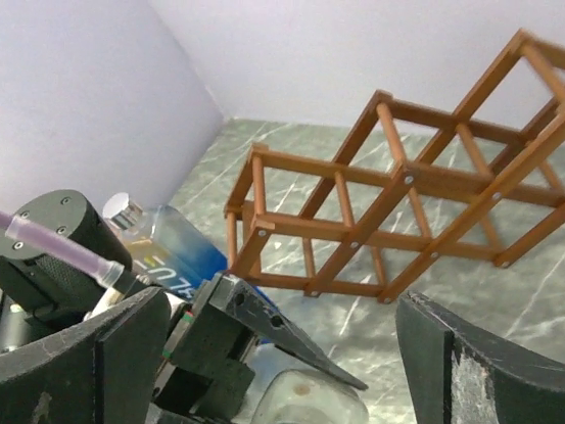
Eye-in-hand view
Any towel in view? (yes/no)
No.
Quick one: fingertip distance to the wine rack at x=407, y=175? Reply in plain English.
301 millimeters.
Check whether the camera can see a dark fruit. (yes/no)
No.
